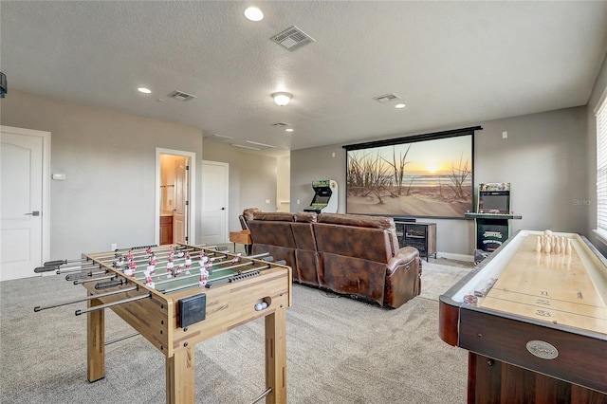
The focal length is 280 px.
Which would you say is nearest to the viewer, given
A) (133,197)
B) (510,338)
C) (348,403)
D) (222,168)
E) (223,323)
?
(510,338)

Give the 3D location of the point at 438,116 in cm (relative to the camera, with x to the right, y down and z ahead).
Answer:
(229, -146, 480)

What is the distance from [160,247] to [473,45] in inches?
130

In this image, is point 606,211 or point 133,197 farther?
point 133,197

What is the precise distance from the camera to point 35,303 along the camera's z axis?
9.95 feet

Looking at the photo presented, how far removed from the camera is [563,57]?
9.34ft

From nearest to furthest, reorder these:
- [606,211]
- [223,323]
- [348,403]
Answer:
[223,323], [348,403], [606,211]

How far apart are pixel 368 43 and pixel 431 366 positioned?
106 inches

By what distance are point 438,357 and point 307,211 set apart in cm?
526

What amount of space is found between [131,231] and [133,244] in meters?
0.22

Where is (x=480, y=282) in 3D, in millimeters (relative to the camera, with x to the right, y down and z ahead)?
(804, 364, 1287)

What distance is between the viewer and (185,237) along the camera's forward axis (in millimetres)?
5867

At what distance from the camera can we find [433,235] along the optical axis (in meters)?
5.41

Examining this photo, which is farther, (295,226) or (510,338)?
(295,226)

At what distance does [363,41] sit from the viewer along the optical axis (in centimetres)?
259

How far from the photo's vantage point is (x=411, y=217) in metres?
6.00

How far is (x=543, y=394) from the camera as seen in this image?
2.98 ft

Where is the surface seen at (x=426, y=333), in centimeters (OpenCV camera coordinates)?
(104, 111, 239)

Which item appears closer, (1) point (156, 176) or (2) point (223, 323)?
(2) point (223, 323)

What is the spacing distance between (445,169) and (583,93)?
2.19 m

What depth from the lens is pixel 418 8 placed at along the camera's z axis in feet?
7.04

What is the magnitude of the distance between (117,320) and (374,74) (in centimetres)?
365

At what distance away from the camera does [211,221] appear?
7.33 meters
